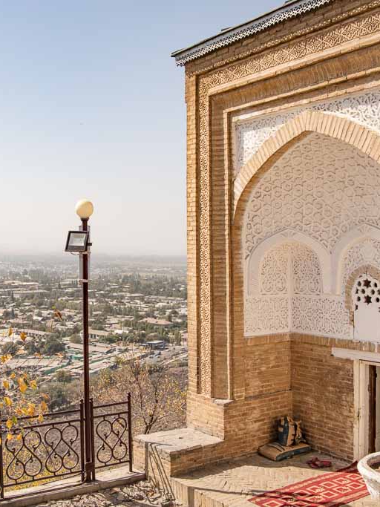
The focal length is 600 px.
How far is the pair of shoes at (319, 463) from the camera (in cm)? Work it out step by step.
Endpoints: (306, 462), (332, 462)
Physical size ~ 30.7 cm
Size in pixels = 332 - 306 = 26 px
Distance from the camera = focal length * physical size / size in pixels = 600 * 30.7 / 26 = 708.5 cm
